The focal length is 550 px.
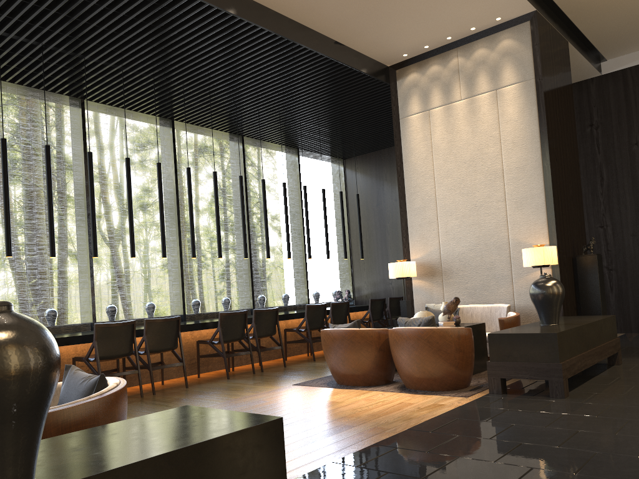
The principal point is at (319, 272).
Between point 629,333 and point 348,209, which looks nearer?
point 629,333

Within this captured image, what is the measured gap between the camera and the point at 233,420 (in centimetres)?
201

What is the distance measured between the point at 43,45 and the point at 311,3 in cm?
307

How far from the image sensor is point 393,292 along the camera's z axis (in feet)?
38.0

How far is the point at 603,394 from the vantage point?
4.39 m

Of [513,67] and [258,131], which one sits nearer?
[513,67]

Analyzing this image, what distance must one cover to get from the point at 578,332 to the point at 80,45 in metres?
6.38

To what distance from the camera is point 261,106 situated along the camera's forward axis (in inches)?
338

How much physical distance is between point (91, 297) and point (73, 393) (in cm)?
533

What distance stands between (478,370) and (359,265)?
21.1 ft

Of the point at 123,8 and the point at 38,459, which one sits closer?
the point at 38,459

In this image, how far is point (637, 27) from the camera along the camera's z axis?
7.76 meters

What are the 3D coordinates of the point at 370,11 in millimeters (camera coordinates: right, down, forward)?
(596, -3020, 6396)

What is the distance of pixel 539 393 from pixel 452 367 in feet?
2.44

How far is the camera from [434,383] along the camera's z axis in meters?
4.98

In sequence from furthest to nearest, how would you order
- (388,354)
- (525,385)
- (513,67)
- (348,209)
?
(348,209)
(513,67)
(388,354)
(525,385)

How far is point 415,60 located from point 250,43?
8.27ft

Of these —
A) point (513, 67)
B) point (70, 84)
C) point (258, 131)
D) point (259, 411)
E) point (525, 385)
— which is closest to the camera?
point (259, 411)

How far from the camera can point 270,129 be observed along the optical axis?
9759mm

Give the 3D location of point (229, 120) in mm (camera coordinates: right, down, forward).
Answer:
(-1494, -2529, 9215)

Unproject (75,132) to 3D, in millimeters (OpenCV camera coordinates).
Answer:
(-3420, -1957, 7734)

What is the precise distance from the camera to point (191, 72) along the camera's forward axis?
7.19 meters

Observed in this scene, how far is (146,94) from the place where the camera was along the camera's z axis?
310 inches
